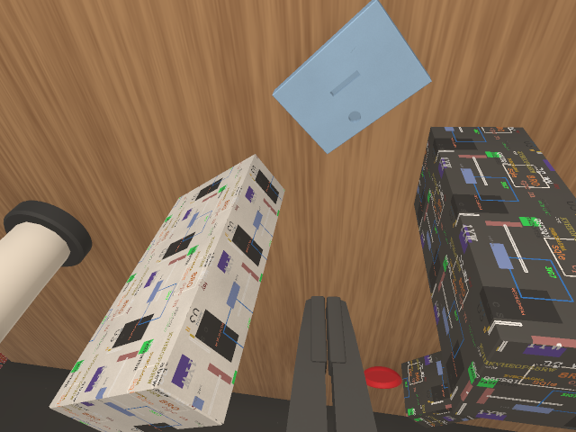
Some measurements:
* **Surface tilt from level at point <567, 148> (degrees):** 0
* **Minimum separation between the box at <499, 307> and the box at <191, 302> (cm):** 11.4
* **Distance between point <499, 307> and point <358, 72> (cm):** 16.9
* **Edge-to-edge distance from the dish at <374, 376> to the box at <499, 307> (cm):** 29.7
